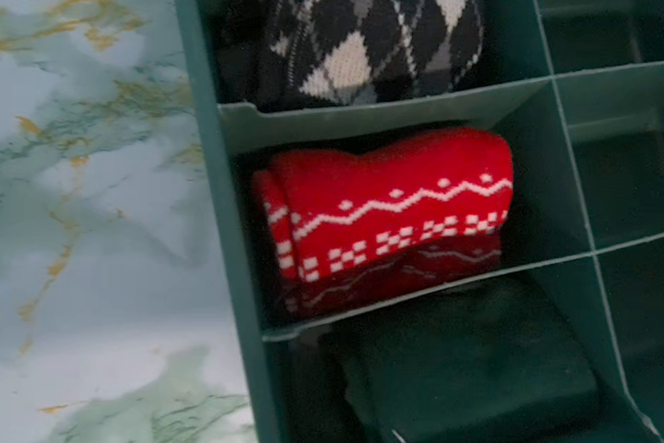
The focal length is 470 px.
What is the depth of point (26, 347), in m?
0.178
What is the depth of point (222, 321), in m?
0.196
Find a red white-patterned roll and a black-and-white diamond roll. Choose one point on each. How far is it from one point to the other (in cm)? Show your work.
Red white-patterned roll: pixel (391, 210), depth ≈ 15.4 cm
Black-and-white diamond roll: pixel (355, 26), depth ≈ 15.0 cm
Offset across the image ≈ 5.5 cm
Depth offset = 15.4 - 15.0 = 0.4 cm
Total distance = √(offset across the image² + depth offset²) = √(5.5² + 0.4²) = 5.5 cm
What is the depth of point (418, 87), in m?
0.175
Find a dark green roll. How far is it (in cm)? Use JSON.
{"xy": [466, 386], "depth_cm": 15.9}
